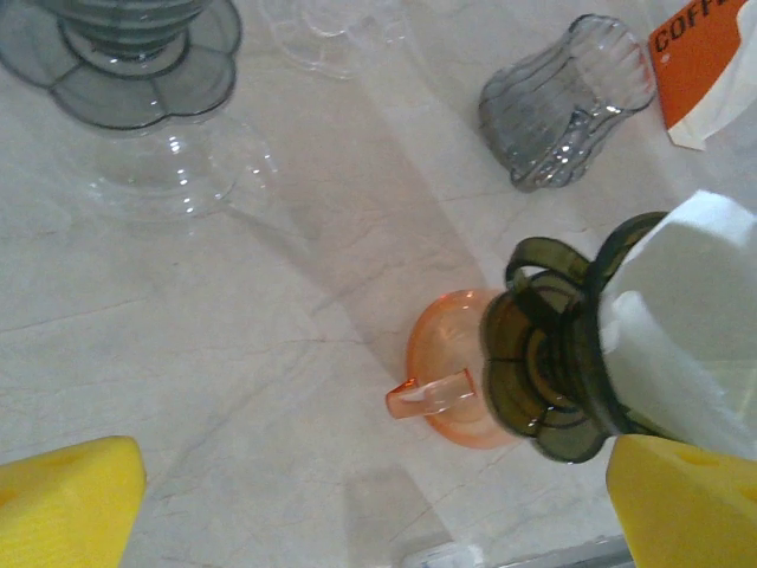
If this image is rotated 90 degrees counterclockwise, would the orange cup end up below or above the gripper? above
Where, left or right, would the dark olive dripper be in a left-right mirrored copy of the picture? left
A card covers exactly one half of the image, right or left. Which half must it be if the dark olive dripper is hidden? right
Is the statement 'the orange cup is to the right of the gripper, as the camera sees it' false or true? true
